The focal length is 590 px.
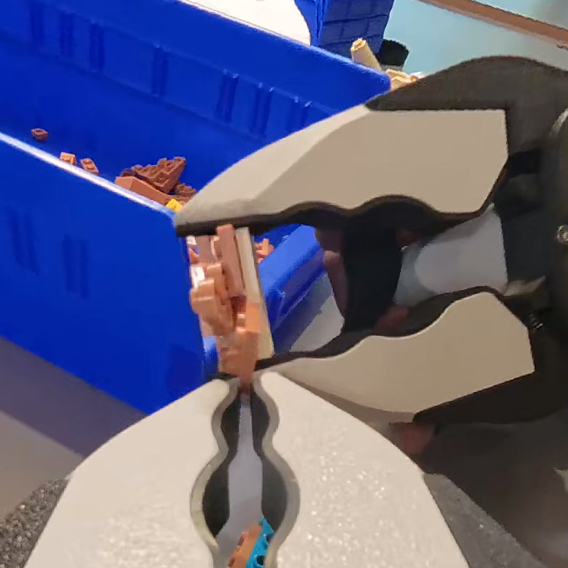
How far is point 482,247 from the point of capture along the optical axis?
0.194 m

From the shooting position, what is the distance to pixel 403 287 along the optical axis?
0.215m

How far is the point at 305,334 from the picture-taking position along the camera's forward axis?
32.1cm

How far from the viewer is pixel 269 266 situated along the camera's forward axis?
26.9 centimetres

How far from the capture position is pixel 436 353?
0.528ft
